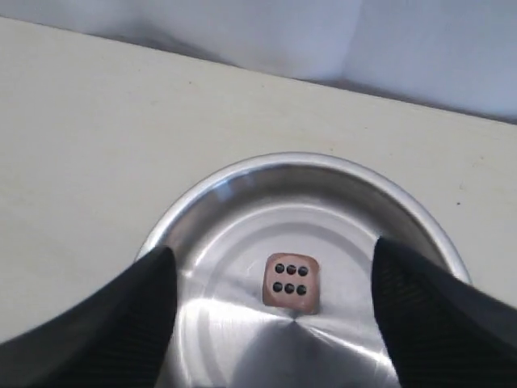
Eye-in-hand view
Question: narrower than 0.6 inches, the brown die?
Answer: nope

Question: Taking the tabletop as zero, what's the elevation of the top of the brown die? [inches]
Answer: 1.4 inches

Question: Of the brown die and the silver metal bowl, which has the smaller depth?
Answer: the brown die

